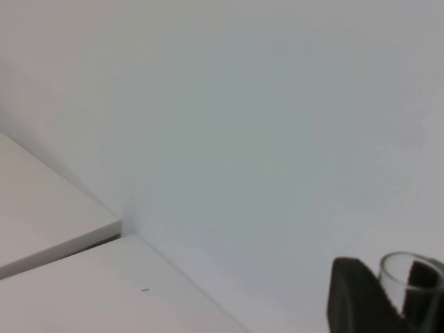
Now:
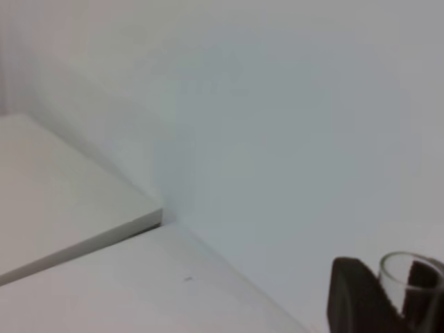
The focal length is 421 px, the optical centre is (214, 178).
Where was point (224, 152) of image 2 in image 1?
[183, 169]
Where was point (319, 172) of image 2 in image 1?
[270, 193]
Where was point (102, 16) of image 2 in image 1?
[66, 29]
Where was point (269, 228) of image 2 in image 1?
[224, 243]
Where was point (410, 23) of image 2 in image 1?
[351, 64]
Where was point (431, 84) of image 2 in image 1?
[368, 121]
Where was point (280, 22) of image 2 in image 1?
[237, 53]
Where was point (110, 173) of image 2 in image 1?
[70, 183]
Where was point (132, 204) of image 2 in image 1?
[91, 215]
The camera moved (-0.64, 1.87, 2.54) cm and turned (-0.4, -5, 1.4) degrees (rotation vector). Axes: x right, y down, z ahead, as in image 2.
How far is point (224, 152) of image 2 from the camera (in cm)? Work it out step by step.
Same point in image 1: (183, 169)
Lens distortion: small
Without the rotation = (183, 169) rotated by (0.4, 5, -1.4) degrees = (220, 166)
Shift in y = 166 - 152 = 14 px
Pixels from centre = 166 - 178 = -12 px
Depth = (focal length * move down - pixels from centre * move ahead) / shift = (421 * 1.87 - (-12) * 2.54) / 14 = (787.27 - (-30.48)) / 14 = 817.75 / 14 = 58.4 cm
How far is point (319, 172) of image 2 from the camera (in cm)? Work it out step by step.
Same point in image 1: (270, 193)
Lens distortion: small
Without the rotation = (270, 193) rotated by (0.4, 5, -1.4) degrees = (308, 188)
Shift in y = 188 - 172 = 16 px
Pixels from centre = 188 - 178 = 10 px
Depth = (focal length * move down - pixels from centre * move ahead) / shift = (421 * 1.87 - 10 * 2.54) / 16 = (787.27 - 25.4) / 16 = 761.87 / 16 = 47.6 cm
